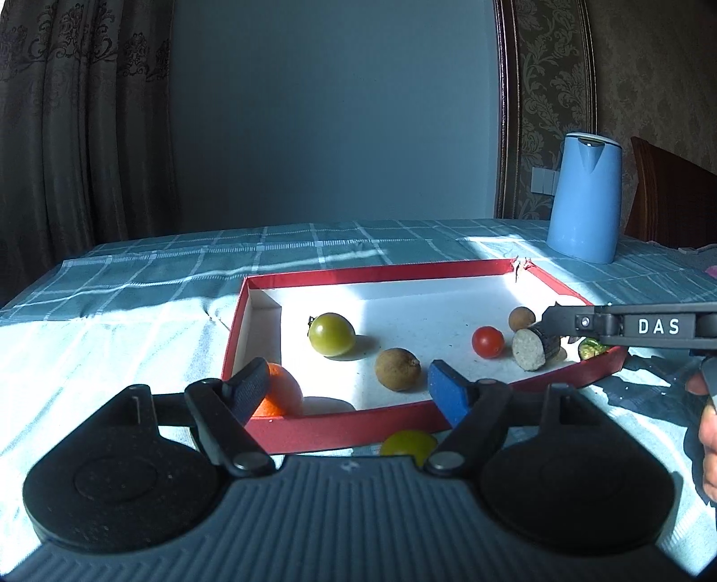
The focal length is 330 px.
If this photo were flipped left-to-right, would the green tomato @ (x=331, y=334) appear to the left or right of the red cherry tomato @ (x=488, y=342)? -> Right
Would the brown longan lead if the blue kettle and the brown longan got reeled in toward the camera together? -> Yes
If you stood where the camera is, facing the same way, which way, right or left, would you turn your head to look straight at the red cherry tomato @ (x=488, y=342)? -> Right
In a depth map from this camera where larger values mean farther, would the yellow fruit @ (x=408, y=445) have a smaller value than the red cherry tomato @ (x=488, y=342)? -> Yes
Would the green tomato @ (x=331, y=334) have to move leftward in the image to sit directly above or below the blue kettle? -> No
Swiping on a touchscreen showing this image from the brown longan straight over to the blue kettle, would the swipe go left or right? -> Right
